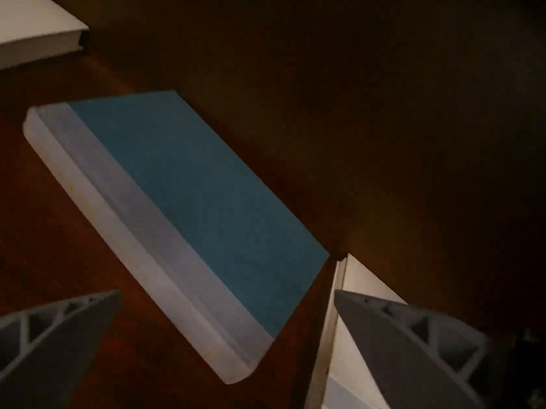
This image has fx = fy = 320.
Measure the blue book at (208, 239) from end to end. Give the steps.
Actual size: about 23.9 cm
Edges: (89, 100), (283, 326)
Apparent size = sqrt((283 - 89)^2 + (326 - 100)^2) = 298 px
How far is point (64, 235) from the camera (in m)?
0.21
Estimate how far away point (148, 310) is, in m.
0.21
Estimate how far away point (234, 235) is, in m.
0.25
